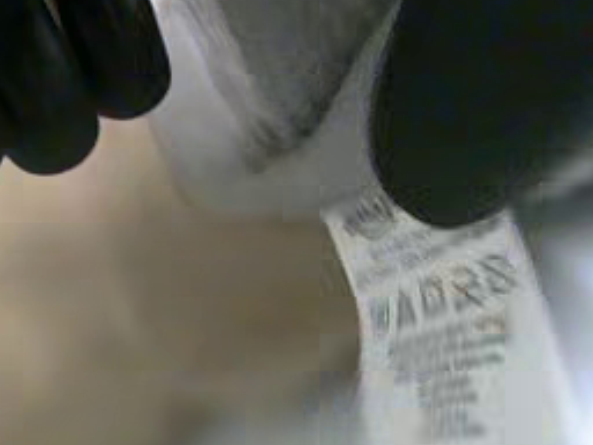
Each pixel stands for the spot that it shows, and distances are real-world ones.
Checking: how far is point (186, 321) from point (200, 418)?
2 centimeters
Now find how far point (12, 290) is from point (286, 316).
6 centimeters
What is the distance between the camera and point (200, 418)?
18 centimeters
